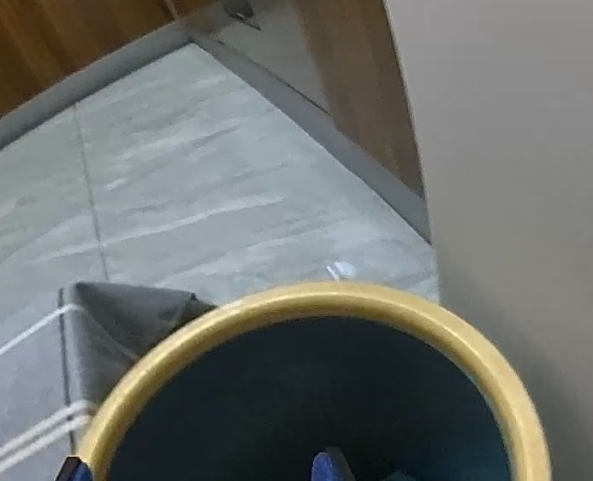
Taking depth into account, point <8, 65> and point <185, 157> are 859 mm apart.
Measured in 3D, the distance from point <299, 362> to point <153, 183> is 774 mm.
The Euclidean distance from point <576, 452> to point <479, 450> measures 59 mm.
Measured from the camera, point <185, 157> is 1065 mm away.
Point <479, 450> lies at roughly 267 mm from the camera.
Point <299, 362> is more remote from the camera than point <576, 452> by 91 mm.
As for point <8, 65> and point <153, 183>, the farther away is point <8, 65>.
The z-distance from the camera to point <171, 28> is 1610 mm.
